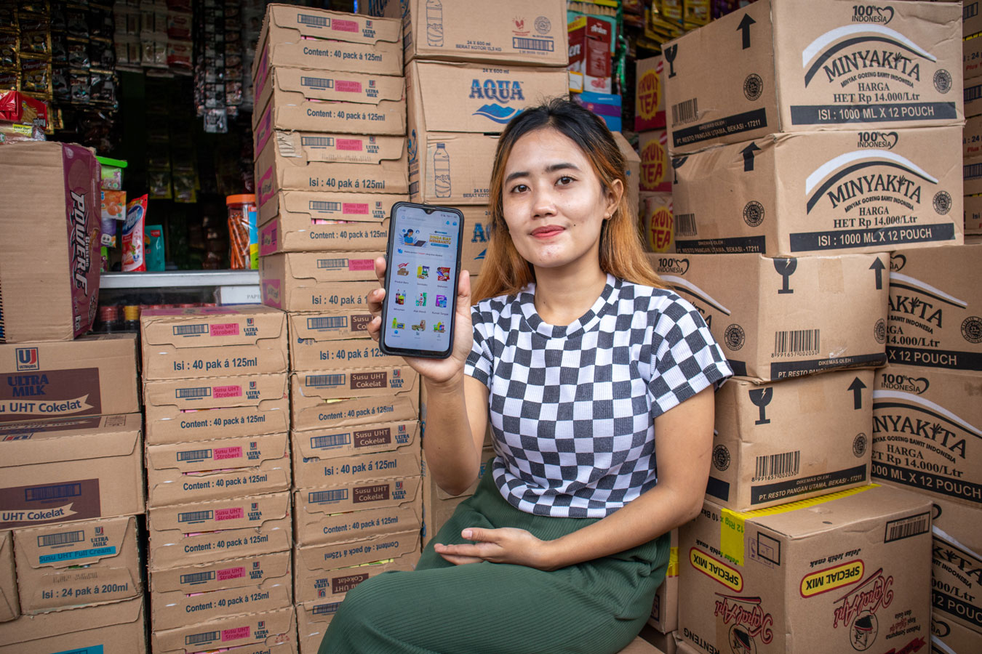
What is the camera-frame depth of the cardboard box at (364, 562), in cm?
175.9
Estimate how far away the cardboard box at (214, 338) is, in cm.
162.5
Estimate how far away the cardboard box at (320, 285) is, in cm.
171.0
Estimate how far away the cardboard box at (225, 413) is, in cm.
162.4
